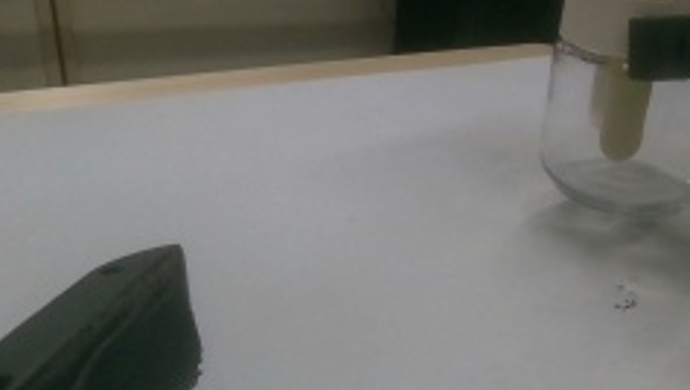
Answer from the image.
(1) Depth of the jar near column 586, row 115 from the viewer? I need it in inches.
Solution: 10
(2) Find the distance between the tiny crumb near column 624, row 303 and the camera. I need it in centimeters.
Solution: 26
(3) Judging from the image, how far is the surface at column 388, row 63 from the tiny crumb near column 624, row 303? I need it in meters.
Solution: 0.41
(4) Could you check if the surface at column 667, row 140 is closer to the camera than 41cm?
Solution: yes
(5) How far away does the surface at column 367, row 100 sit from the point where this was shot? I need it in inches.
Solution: 18
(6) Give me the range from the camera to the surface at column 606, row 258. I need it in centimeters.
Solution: 29
